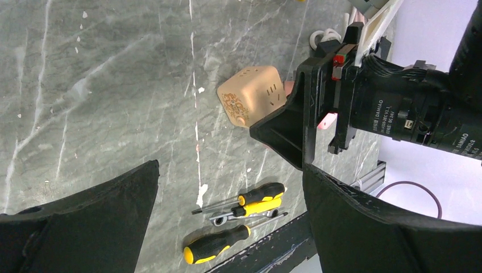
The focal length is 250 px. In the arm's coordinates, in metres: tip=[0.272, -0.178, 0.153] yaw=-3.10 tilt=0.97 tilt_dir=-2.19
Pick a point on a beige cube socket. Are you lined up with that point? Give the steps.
Beige cube socket: at (252, 95)
Where the gripper would land if lowered vertically: (143, 135)
Gap right in the picture ≈ 0.100 m
Gap up in the picture ≈ 0.042 m
Picture right, in the arm's axes = (cos(yaw), sin(yaw)) = (cos(-3.10), sin(-3.10)) = (-0.999, -0.042)
Picture up, in the arm's axes = (-sin(yaw), cos(yaw)) = (0.042, -0.999)
Move = gap right × picture right + gap up × picture up = 0.100 × (-0.999, -0.042) + 0.042 × (0.042, -0.999) = (-0.098, -0.046) m
New position = tip + move = (0.272, -0.178) + (-0.098, -0.046) = (0.174, -0.224) m
Distance to move = √((-0.098)² + (-0.046)²) = 0.108 m
Lined up (within 0.02 m)? 0.108 ≥ 0.02, so no
